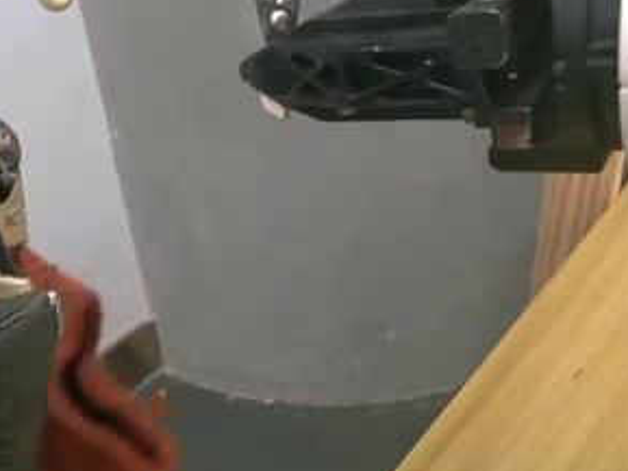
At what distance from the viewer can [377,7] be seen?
0.209 meters

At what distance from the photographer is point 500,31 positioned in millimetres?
170

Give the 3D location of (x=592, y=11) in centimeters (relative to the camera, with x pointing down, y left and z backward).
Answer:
(-4.8, -5.9, -18.3)

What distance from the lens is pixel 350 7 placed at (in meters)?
0.216

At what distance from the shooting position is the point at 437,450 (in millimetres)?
376

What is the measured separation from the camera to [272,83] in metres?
0.220

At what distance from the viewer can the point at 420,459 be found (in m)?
0.373

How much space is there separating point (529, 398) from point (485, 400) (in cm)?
2.0

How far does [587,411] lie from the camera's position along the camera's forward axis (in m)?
0.390

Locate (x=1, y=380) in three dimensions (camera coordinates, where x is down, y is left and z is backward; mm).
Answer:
(14, 31, -82)

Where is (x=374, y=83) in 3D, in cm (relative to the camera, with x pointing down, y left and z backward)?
(-3.6, -1.4, -20.2)

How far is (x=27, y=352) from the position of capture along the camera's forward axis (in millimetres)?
91

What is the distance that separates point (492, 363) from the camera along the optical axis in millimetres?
415
